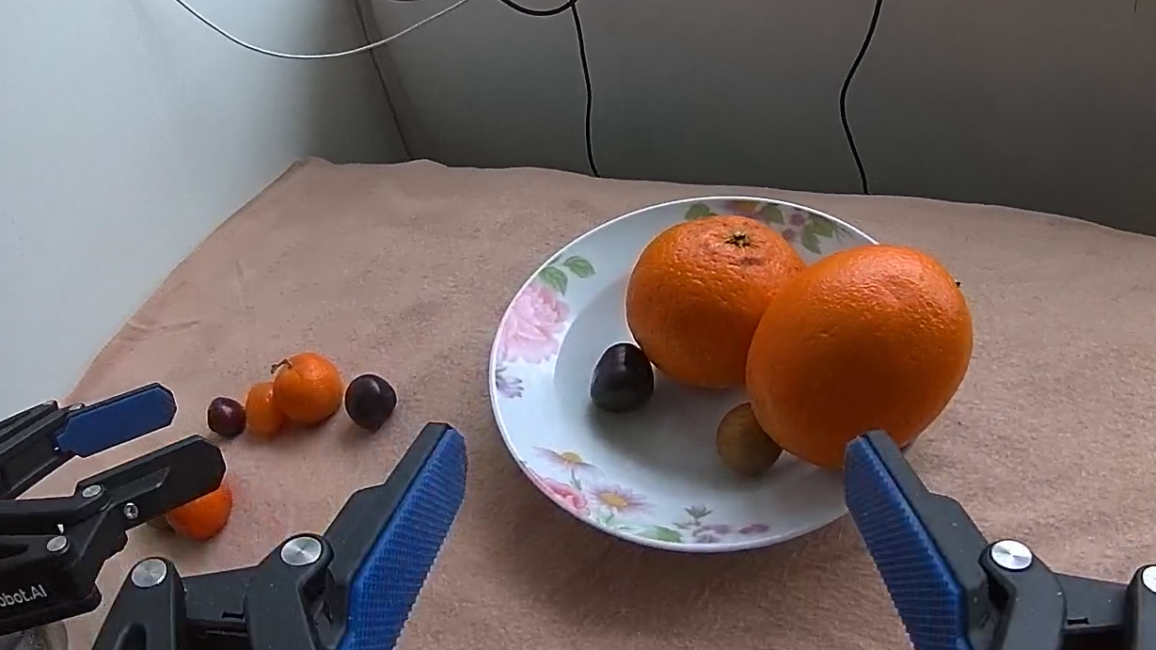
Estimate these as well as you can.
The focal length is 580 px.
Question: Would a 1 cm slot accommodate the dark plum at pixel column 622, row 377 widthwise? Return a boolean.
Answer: false

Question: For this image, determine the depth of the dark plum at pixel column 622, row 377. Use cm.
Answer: 22.4 cm

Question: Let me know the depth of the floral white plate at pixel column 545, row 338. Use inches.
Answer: 9.8 in

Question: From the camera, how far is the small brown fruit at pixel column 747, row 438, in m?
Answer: 0.197 m

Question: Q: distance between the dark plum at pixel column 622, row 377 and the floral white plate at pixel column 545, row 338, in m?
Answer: 0.044 m

